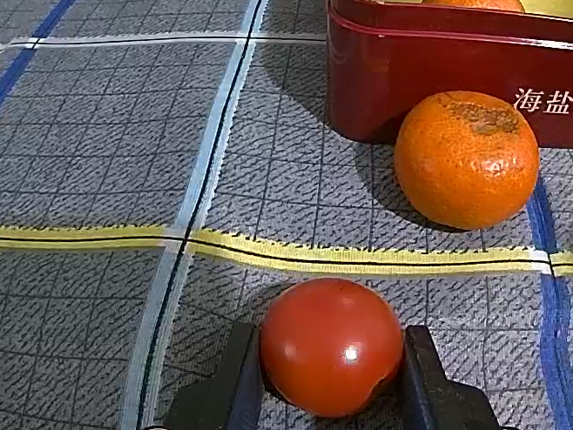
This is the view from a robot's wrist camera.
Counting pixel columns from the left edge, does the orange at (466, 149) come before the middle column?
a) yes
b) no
b
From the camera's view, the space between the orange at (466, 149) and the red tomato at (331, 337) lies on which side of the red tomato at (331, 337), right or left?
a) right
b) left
a
